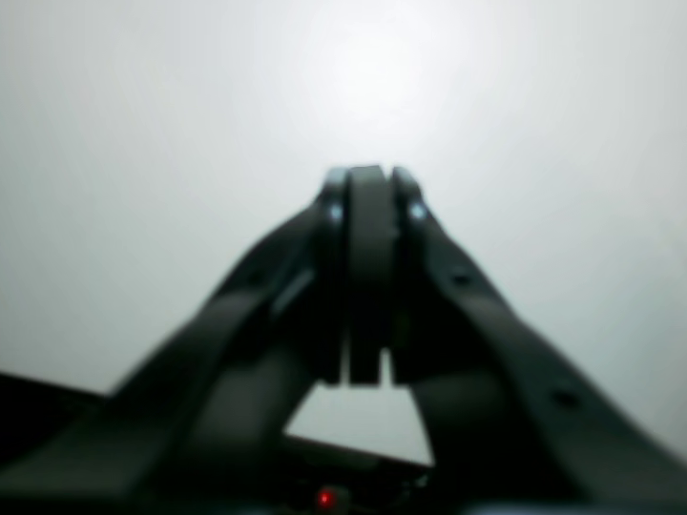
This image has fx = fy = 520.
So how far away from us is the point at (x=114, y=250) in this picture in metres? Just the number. 0.22
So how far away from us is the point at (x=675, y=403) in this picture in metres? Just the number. 0.21
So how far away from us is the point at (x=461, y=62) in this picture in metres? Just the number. 0.24
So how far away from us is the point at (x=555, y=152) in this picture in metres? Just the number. 0.23
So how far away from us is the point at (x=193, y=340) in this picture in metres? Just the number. 0.07
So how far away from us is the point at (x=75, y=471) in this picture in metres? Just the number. 0.05
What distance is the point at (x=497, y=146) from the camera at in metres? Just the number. 0.23
